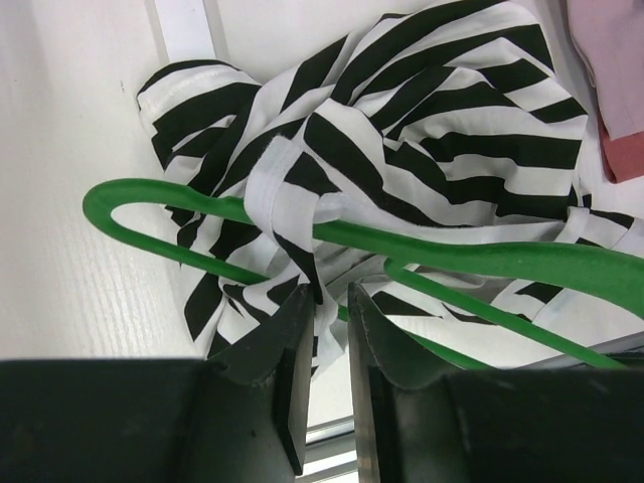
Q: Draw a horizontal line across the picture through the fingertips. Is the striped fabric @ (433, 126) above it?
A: Yep.
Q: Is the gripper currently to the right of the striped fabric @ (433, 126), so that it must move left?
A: nope
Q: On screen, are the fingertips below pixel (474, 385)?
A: Nope.
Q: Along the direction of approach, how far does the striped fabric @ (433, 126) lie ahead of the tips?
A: 15.2cm.
